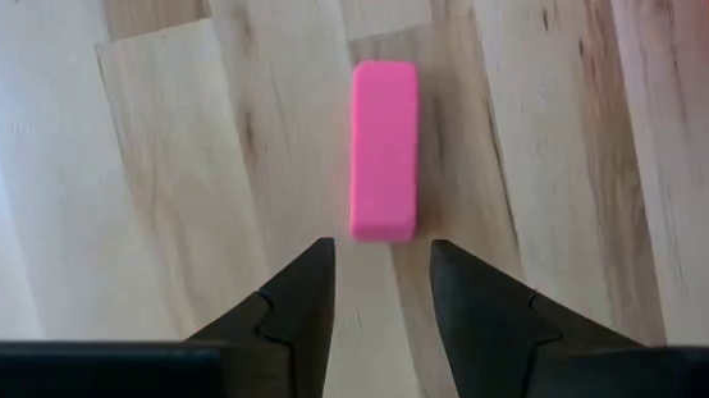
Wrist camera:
Question: Estimate depth: the pink eraser at (384, 150). A rough figure will do. Reply in plain English.
Answer: It's roughly 13 cm from the lens.

Question: From the camera's viewpoint, is the surface at (475, 306) closer in than the surface at (673, 92)?
Answer: Yes.

Question: the surface at (318, 222) further than 19 cm from cam
Answer: No.

